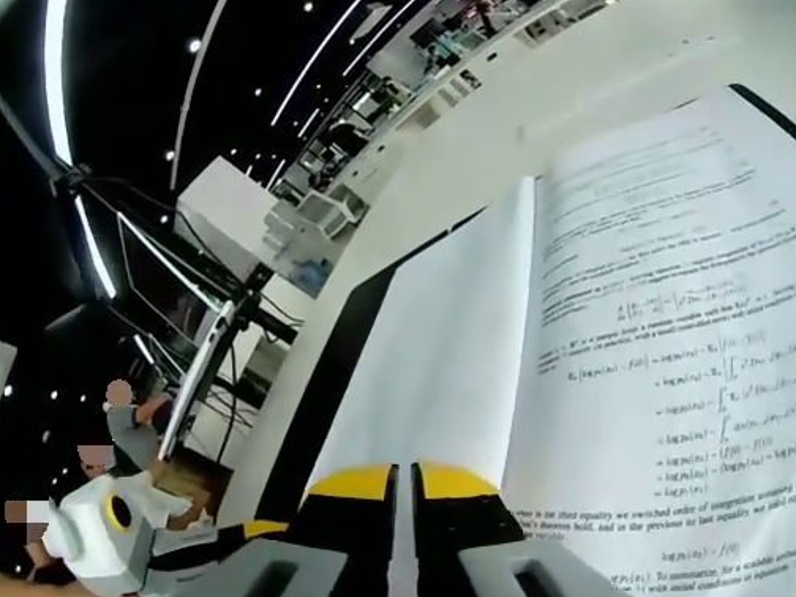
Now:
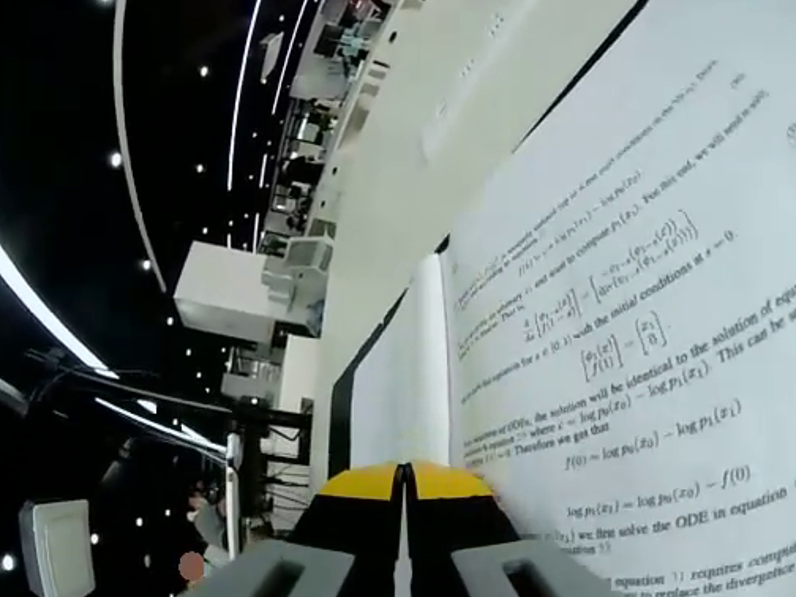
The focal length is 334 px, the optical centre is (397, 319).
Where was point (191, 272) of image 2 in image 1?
[204, 183]
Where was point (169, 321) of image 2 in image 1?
[164, 218]
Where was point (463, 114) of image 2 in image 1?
[570, 119]
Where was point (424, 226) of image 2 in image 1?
[517, 170]
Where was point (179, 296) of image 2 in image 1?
[183, 199]
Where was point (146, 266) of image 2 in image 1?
[168, 156]
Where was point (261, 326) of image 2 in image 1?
[244, 261]
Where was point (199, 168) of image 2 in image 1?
[257, 91]
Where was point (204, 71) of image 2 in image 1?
[308, 7]
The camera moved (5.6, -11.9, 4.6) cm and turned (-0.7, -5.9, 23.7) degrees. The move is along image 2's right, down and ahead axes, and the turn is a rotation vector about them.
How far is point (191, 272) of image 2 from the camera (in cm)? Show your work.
Same point in image 1: (204, 183)
Lens distortion: too large to triangulate
Estimated depth ≈ 401.9 cm
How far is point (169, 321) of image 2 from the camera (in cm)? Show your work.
Same point in image 1: (164, 218)
Lens distortion: too large to triangulate
Estimated depth ≈ 386.0 cm
